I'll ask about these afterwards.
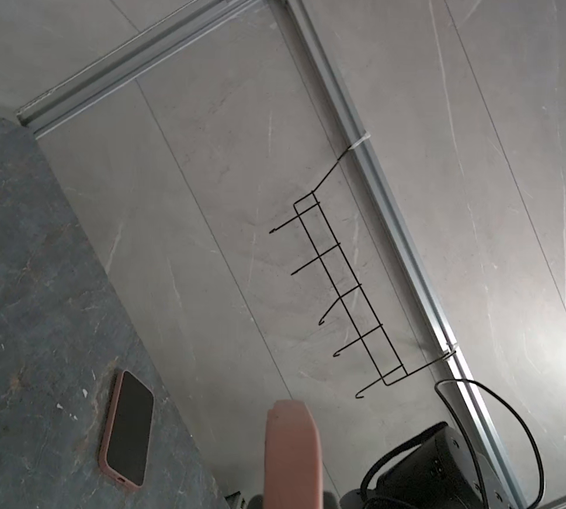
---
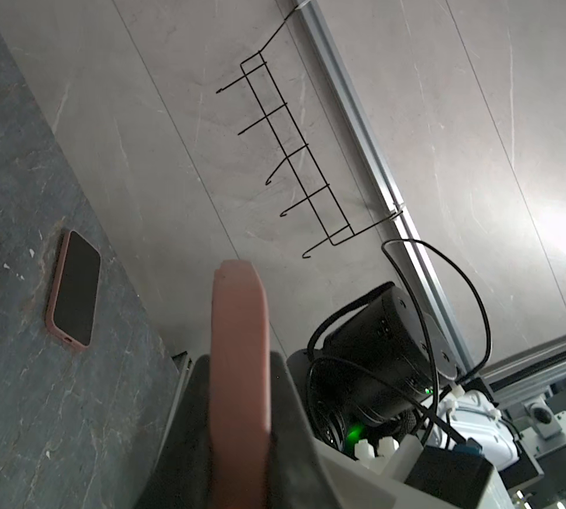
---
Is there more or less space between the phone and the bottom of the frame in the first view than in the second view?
less
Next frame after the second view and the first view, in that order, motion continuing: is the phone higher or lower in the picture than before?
lower
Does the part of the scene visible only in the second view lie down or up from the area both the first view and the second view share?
down
